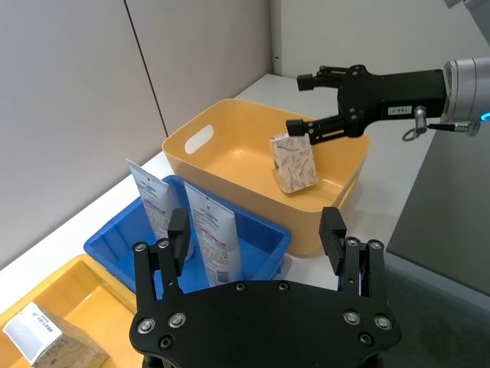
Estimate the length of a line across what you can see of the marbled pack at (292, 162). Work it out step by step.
Real span ≈ 6.8 cm
Edge pixels: (274, 166), (313, 158)
Span in the image = sqrt((313 - 274)^2 + (166 - 158)^2) = 40 px
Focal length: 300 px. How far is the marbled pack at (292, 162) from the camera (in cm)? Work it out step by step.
Distance = focal length * real span / span in the image = 300 * 6.8 / 40 = 51.0 cm
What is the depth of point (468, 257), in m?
1.04
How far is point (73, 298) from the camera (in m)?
0.42
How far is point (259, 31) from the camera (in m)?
0.87
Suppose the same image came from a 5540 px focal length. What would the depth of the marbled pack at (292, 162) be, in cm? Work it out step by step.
Distance = focal length * real span / span in the image = 5540 * 6.8 / 40 = 941.8 cm
